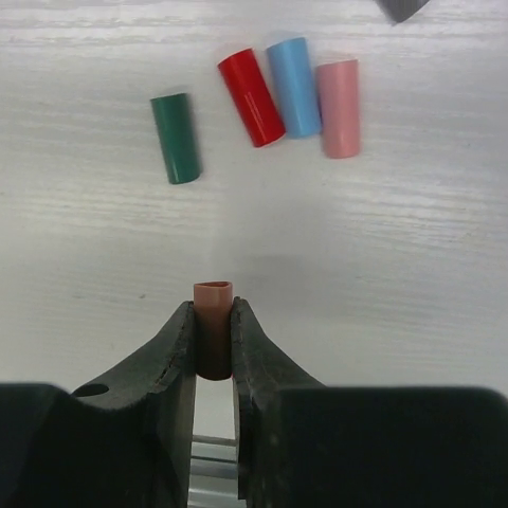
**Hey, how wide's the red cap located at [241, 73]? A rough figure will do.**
1 centimetre

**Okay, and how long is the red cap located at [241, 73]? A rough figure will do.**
3 centimetres

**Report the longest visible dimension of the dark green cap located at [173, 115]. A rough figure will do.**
3 centimetres

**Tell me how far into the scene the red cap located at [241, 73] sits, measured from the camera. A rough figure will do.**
14 centimetres

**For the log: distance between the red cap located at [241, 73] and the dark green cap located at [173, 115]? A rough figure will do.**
3 centimetres

